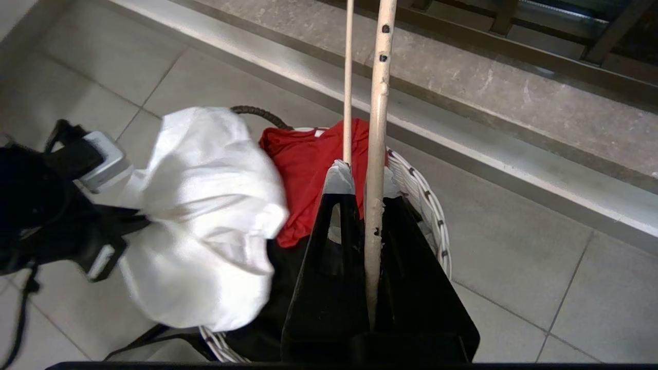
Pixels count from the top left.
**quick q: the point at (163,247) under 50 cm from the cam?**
yes

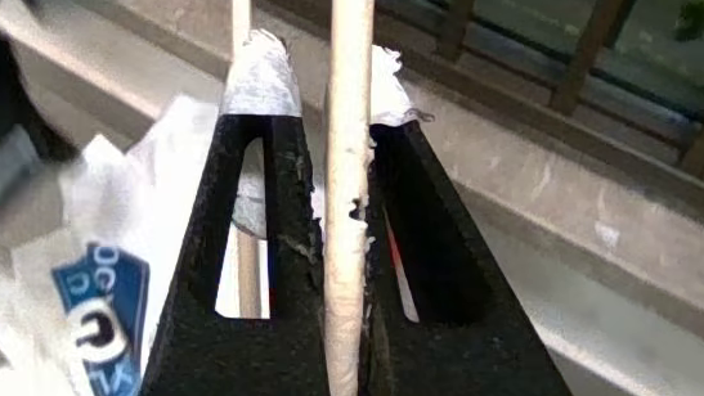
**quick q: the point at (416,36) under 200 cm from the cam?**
yes

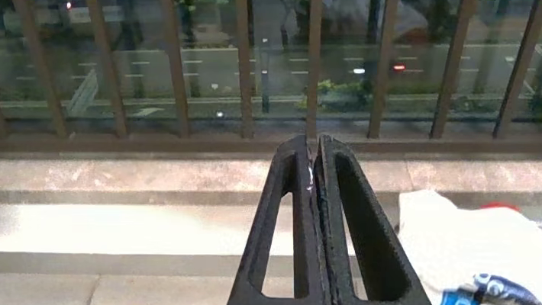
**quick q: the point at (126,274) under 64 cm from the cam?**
no

